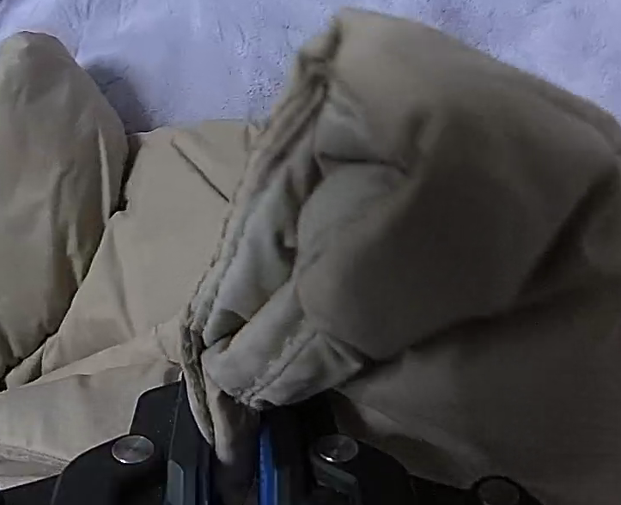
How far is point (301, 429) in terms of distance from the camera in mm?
90

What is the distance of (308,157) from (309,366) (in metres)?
0.03

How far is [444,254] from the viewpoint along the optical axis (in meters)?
0.08

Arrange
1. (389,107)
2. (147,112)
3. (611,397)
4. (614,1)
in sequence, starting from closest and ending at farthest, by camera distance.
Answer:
(389,107), (611,397), (614,1), (147,112)

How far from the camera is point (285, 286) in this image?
8.2 cm

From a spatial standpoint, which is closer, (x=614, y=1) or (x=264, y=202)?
(x=264, y=202)

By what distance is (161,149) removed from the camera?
7.23 inches

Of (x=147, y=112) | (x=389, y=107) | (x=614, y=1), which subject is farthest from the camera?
(x=147, y=112)

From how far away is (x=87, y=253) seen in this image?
17.9cm

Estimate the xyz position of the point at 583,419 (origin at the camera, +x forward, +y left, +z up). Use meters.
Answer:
(0.098, -0.059, -0.036)

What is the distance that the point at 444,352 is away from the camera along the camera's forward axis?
0.09 meters

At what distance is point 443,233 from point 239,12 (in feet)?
0.58

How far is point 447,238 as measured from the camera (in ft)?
0.25

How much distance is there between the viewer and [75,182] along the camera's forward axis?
0.17 m

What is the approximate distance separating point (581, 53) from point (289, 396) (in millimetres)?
158

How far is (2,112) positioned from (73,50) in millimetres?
105

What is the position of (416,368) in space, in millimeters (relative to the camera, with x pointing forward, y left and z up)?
(92, -19, -21)

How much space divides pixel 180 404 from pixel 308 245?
0.04 metres

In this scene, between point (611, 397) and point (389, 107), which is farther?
point (611, 397)

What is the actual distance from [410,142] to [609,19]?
0.15 meters

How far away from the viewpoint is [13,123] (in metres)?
0.16

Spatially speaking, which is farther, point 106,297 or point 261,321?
point 106,297

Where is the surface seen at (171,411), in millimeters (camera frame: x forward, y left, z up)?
(92, 25, -30)
